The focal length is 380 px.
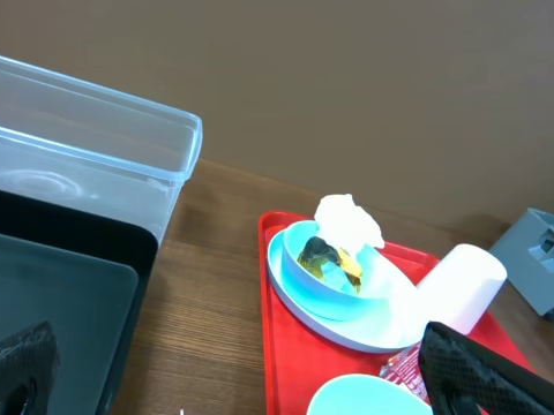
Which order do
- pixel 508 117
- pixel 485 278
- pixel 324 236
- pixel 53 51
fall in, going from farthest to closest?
pixel 508 117
pixel 53 51
pixel 485 278
pixel 324 236

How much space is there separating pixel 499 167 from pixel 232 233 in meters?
0.49

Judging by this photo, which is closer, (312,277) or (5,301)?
(5,301)

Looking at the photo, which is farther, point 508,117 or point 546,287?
point 508,117

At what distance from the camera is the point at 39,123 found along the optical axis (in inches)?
17.26

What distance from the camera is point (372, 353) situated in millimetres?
361

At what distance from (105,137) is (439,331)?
0.46 metres

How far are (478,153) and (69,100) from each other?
0.62 metres

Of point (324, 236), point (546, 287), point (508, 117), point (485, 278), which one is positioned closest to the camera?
point (324, 236)

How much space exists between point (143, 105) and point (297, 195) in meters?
0.28

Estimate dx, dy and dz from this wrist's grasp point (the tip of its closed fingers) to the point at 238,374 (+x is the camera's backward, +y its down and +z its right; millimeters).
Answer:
(-193, 95, -20)

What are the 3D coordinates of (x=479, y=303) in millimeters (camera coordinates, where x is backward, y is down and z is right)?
(-426, 105, 219)

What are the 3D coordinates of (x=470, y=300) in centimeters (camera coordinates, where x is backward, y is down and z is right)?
(-42.4, 10.1, 20.8)

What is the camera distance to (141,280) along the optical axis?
320 mm

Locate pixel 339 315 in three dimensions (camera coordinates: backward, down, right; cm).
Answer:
(-36.0, 10.2, 5.8)

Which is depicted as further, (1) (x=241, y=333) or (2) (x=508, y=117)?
(2) (x=508, y=117)

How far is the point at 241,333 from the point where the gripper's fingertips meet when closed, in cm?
24.2

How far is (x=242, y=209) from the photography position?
50.7 cm

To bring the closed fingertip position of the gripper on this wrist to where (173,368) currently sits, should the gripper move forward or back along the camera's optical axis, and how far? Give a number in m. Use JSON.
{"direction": "forward", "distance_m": 0.175}

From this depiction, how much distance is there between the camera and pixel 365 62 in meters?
0.56

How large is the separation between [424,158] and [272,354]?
1.502 ft

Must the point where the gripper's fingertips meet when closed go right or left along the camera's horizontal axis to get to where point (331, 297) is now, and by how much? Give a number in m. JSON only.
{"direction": "right", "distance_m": 0.058}

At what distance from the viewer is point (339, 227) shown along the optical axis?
0.39 meters

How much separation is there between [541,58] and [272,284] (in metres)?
0.53

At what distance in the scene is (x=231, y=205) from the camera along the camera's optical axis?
0.51m

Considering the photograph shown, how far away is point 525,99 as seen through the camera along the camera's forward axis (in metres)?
0.61

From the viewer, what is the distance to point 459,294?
42.5cm
